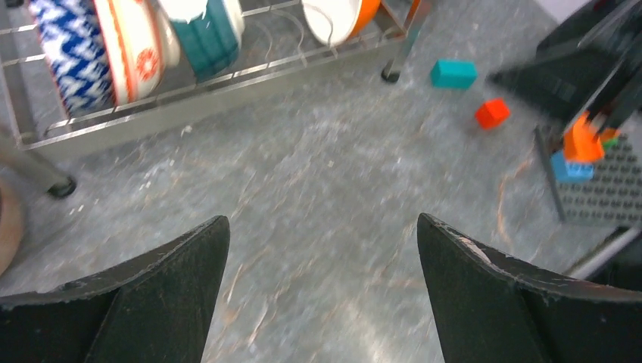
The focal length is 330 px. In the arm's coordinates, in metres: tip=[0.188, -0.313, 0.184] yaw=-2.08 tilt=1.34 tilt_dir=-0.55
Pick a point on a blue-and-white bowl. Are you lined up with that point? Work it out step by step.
Blue-and-white bowl: at (65, 18)
Where the gripper would land if lowered vertically: (295, 283)
Offset right in the image ~ -0.173 m
Offset up in the image ~ 0.154 m
Image right, in the arm's axes = (cos(yaw), sin(yaw)) = (cos(-2.08), sin(-2.08)) = (-0.487, -0.873)
Image up, in the arm's axes = (-sin(yaw), cos(yaw)) = (0.873, -0.487)
Move = offset right * image right + offset up * image up = -0.173 * (-0.487, -0.873) + 0.154 * (0.873, -0.487) = (0.219, 0.076) m
New position = tip + move = (0.188, -0.313) + (0.219, 0.076) = (0.407, -0.237) m
Distance to move = sqrt(0.219**2 + 0.076**2) = 0.232 m
Lined up (within 0.02 m)? 0.232 >= 0.02, so no
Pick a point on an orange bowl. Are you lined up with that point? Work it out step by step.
Orange bowl: at (338, 18)
Where the gripper would land if lowered vertically: (295, 283)
Offset right in the image ~ 0.032 m
Offset up in the image ~ 0.262 m
Image right, in the arm's axes = (cos(yaw), sin(yaw)) = (cos(-2.08), sin(-2.08)) = (-0.487, -0.873)
Image up, in the arm's axes = (-sin(yaw), cos(yaw)) = (0.873, -0.487)
Move = offset right * image right + offset up * image up = 0.032 * (-0.487, -0.873) + 0.262 * (0.873, -0.487) = (0.213, -0.156) m
New position = tip + move = (0.188, -0.313) + (0.213, -0.156) = (0.401, -0.469) m
Distance to move = sqrt(0.213**2 + (-0.156)**2) = 0.264 m
Lined up (within 0.02 m)? 0.264 >= 0.02, so no
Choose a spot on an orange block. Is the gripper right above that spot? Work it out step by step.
Orange block: at (493, 113)
Where the gripper would land if lowered vertically: (295, 283)
Offset right in the image ~ 0.231 m
Offset up in the image ~ 0.196 m
Image right, in the arm's axes = (cos(yaw), sin(yaw)) = (cos(-2.08), sin(-2.08)) = (-0.487, -0.873)
Image up, in the arm's axes = (-sin(yaw), cos(yaw)) = (0.873, -0.487)
Move = offset right * image right + offset up * image up = 0.231 * (-0.487, -0.873) + 0.196 * (0.873, -0.487) = (0.059, -0.297) m
New position = tip + move = (0.188, -0.313) + (0.059, -0.297) = (0.247, -0.610) m
Distance to move = sqrt(0.059**2 + (-0.297)**2) = 0.303 m
Lined up (within 0.02 m)? 0.303 >= 0.02, so no
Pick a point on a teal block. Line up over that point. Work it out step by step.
Teal block: at (453, 73)
Where the gripper would land if lowered vertically: (295, 283)
Offset right in the image ~ 0.188 m
Offset up in the image ~ 0.252 m
Image right, in the arm's axes = (cos(yaw), sin(yaw)) = (cos(-2.08), sin(-2.08)) = (-0.487, -0.873)
Image up, in the arm's axes = (-sin(yaw), cos(yaw)) = (0.873, -0.487)
Move = offset right * image right + offset up * image up = 0.188 * (-0.487, -0.873) + 0.252 * (0.873, -0.487) = (0.128, -0.287) m
New position = tip + move = (0.188, -0.313) + (0.128, -0.287) = (0.316, -0.600) m
Distance to move = sqrt(0.128**2 + (-0.287)**2) = 0.314 m
Lined up before moving (within 0.02 m)? 0.314 >= 0.02, so no
